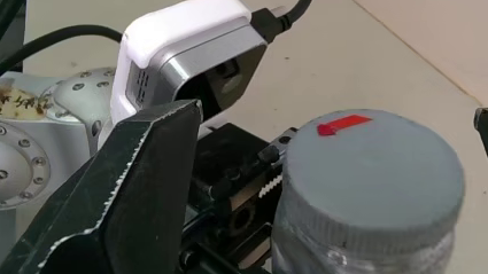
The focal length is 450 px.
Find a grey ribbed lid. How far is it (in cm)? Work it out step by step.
Pixel: (374, 188)
Edge pixels: (284, 182), (463, 182)
Size in the image = 463 - 284 = 179 px
Actual size ≈ 4.8 cm
Depth = focal length · actual size / size in the image = 450 · 4.8 / 179 = 12.1 cm
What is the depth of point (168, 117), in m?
0.083
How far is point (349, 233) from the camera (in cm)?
10.8
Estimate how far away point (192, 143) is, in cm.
9.7
